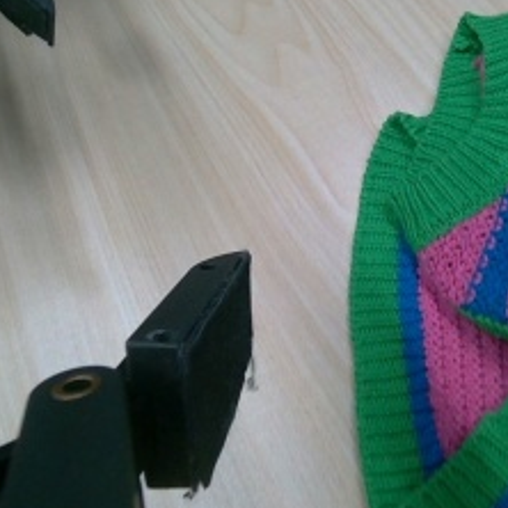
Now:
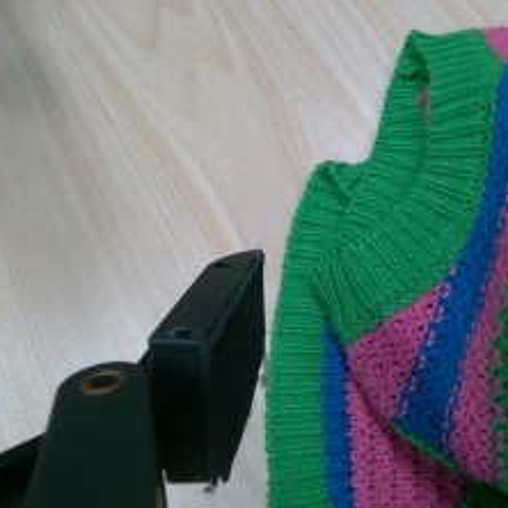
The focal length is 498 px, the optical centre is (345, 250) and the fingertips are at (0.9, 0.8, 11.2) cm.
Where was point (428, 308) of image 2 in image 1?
[489, 218]
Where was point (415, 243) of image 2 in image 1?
[476, 168]
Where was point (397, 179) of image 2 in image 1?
[456, 126]
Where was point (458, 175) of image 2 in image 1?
out of view
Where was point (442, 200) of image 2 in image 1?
[498, 136]
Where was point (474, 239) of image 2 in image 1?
out of view
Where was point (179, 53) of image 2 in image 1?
[263, 37]
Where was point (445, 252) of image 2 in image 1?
[502, 175]
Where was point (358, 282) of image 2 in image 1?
[430, 199]
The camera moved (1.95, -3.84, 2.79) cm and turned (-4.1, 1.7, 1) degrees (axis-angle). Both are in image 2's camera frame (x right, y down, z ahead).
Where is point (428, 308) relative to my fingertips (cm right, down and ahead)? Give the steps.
Match in image 1: (489, 218)
Lens distortion: small
With the camera's turn undone = (489, 218) rotated by (4.1, -1.7, -1) degrees = (473, 180)
Shift in y = 180 - 308 = -128 px
Pixels from centre = 180 - 250 = -70 px
Depth = (focal length * move down - pixels from centre * move ahead) / shift = (498 * (-3.84) - (-70) * 2.79) / (-128) = (-1912.32 - (-195.3)) / (-128) = -1717.02 / (-128) = 13.4 cm
Right of the camera = (x - centre x) * depth / focal length = (428 - 345) * 13.4 / 498 = 2.2 cm
Down from the camera = (y - centre y) * depth / focal length = (308 - 250) * 13.4 / 498 = 1.6 cm
Offset = (right, down, depth) - fingertips = (2.2, 1.6, 13.4) - (0.9, 0.8, 11.2) = (1.3, 0.8, 2.2) cm
Between the fingers? no
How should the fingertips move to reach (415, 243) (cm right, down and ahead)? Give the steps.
Match in image 1: (476, 168)
Lens distortion: small
With the camera's turn undone = (476, 168) rotated by (4.1, -1.7, -1) degrees = (460, 129)
Shift in y = 129 - 243 = -114 px
Pixels from centre = 129 - 250 = -121 px
Depth = (focal length * move down - pixels from centre * move ahead) / shift = (498 * (-3.84) - (-121) * 2.79) / (-114) = (-1912.32 - (-337.59)) / (-114) = -1574.73 / (-114) = 13.8 cm
Right of the camera = (x - centre x) * depth / focal length = (415 - 345) * 13.8 / 498 = 1.9 cm
Down from the camera = (y - centre y) * depth / focal length = (243 - 250) * 13.8 / 498 = -0.2 cm
Offset = (right, down, depth) - fingertips = (1.9, -0.2, 13.8) - (0.9, 0.8, 11.2) = (1.0, -1.0, 2.6) cm
Between the fingers? no
